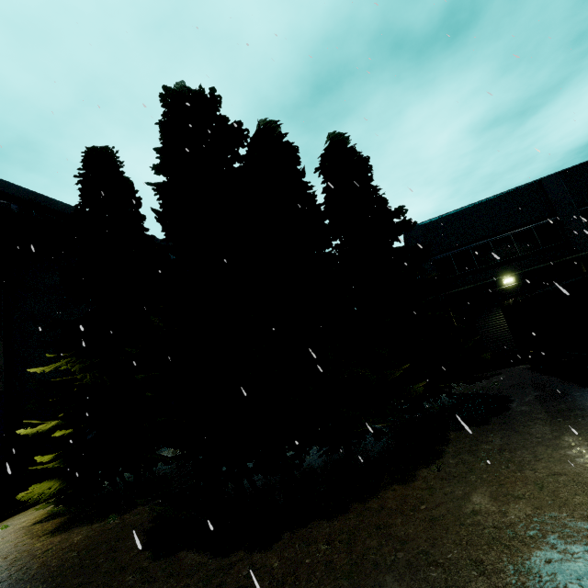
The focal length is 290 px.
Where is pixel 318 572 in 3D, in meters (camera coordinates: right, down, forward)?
(0.38, 4.31, 4.55)

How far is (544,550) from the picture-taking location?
3.90m

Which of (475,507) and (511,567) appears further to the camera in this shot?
(475,507)

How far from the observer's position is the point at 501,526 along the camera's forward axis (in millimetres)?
4535

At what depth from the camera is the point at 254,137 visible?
1143cm

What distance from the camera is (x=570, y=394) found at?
979 cm

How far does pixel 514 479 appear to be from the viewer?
5727 mm

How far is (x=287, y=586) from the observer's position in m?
4.43

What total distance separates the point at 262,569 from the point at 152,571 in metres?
2.46

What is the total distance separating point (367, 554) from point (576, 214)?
69.1 ft

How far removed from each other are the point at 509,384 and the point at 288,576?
1297 centimetres

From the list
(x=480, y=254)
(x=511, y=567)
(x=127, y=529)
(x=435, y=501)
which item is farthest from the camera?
(x=480, y=254)

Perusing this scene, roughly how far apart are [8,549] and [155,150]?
14.4 metres

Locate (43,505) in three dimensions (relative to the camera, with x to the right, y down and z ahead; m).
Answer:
(-8.18, 6.92, 9.61)

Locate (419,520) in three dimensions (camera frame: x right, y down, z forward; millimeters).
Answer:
(2218, 4005, 5199)

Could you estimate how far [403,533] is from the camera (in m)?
4.96

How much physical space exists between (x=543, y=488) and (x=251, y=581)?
5270 mm

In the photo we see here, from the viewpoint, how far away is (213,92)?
1221cm

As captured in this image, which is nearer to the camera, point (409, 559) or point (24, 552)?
point (409, 559)

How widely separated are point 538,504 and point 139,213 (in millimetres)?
16659

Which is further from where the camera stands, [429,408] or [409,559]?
[429,408]

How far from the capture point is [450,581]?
3803 millimetres

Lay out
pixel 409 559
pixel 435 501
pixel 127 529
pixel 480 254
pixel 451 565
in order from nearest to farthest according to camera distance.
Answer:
pixel 451 565, pixel 409 559, pixel 435 501, pixel 127 529, pixel 480 254
